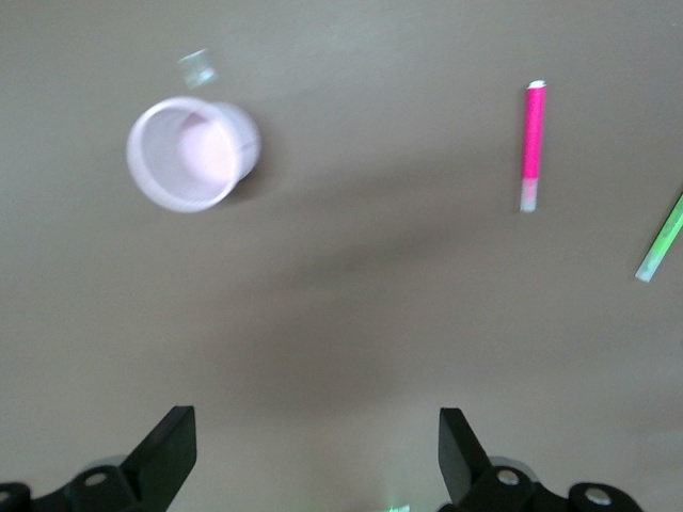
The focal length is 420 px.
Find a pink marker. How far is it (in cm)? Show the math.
Location: (537, 88)
Edge pixels: (528, 211), (537, 80)
Size in the image = sqrt((537 - 528)**2 + (211 - 80)**2) = 131 px
True size ~ 13.5 cm
Distance from the camera = focal length * true size / size in the image = 420 * 13.5 / 131 = 43.3 cm
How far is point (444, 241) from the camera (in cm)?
47.0
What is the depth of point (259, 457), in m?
0.59
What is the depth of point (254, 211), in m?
0.45
